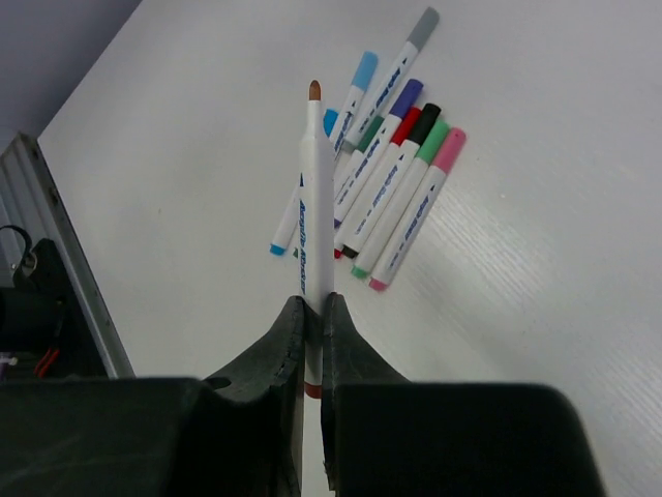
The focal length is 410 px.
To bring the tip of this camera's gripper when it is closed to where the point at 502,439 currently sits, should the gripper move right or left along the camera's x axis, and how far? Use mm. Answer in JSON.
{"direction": "right", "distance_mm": 18}

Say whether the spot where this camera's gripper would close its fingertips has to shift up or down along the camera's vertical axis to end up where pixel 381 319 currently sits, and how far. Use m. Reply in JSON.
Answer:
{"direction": "down", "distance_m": 0.026}

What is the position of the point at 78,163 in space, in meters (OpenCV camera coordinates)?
(-0.297, -0.103, 0.472)

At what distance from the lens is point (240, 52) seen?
388mm

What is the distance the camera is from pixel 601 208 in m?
0.230

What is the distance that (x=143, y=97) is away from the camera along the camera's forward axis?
1.449ft

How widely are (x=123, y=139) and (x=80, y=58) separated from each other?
0.187 meters

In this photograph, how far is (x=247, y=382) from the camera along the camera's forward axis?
0.239 ft

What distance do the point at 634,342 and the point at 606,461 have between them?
6.2 cm

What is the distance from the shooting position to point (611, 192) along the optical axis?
0.229 meters

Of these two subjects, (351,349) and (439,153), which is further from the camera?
(439,153)

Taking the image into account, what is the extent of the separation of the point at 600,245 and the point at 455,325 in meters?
0.092

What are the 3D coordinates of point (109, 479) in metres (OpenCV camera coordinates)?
(-0.016, 0.017, 0.029)

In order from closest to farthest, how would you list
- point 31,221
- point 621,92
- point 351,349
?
point 351,349 → point 621,92 → point 31,221

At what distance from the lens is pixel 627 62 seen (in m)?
0.239

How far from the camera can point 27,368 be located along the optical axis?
0.421 metres

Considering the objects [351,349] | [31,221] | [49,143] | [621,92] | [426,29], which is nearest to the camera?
[351,349]

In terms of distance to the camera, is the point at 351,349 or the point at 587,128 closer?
the point at 351,349

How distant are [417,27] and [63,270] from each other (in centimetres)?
41.4

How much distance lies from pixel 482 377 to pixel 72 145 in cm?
51.0

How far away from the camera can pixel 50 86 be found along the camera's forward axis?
53.2cm

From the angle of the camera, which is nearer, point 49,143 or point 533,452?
point 533,452

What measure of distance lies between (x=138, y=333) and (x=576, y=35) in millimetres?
411

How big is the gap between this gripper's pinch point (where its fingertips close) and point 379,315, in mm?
133

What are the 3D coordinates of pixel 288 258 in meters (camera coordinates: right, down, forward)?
(-0.034, 0.005, 0.316)

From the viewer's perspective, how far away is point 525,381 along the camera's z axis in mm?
229

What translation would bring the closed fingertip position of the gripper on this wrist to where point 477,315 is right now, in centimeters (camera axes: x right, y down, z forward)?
(9.3, 1.9, 9.8)
